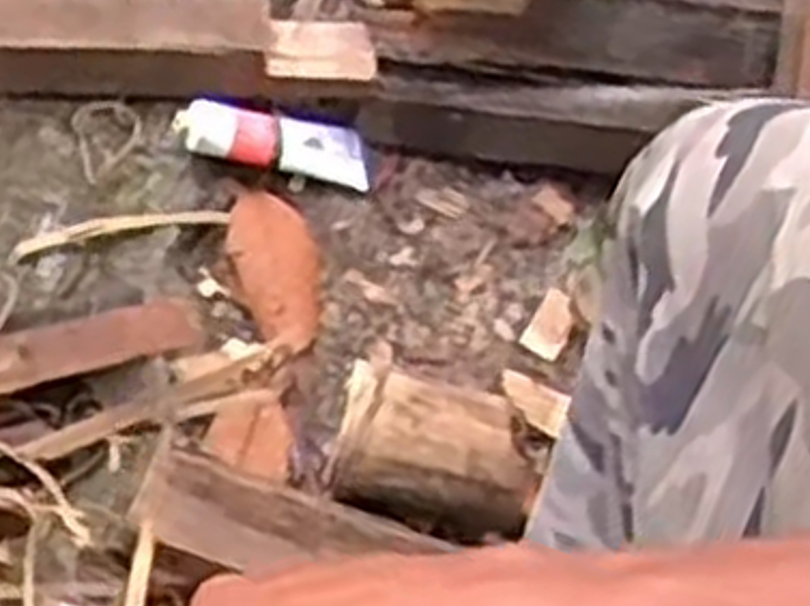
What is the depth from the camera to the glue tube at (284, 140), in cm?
106.3
